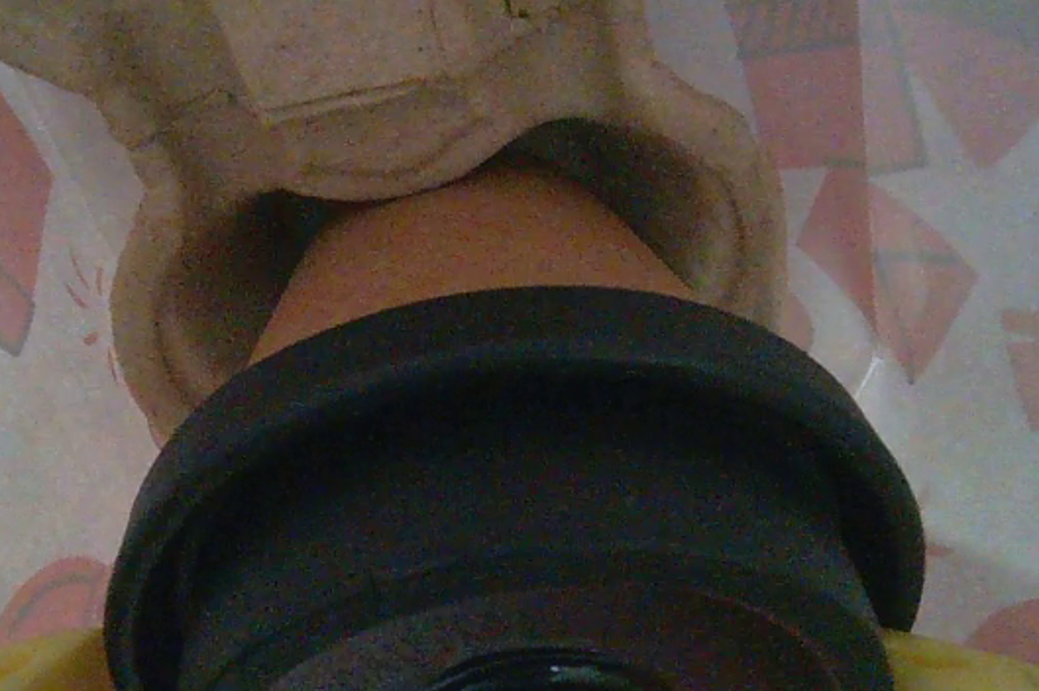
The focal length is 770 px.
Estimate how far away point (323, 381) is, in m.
0.069
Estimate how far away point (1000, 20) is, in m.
0.134
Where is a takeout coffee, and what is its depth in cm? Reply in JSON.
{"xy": [476, 262], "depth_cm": 9.0}
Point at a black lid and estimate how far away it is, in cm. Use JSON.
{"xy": [511, 548], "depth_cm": 6.0}
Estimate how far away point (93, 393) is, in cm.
18.0
